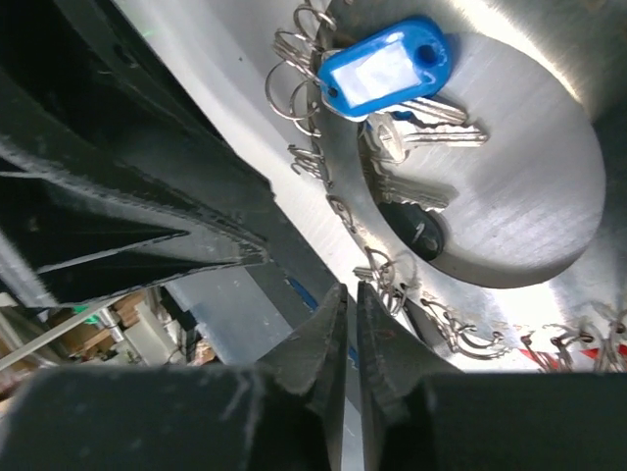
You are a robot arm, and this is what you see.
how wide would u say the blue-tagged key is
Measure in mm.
21 mm
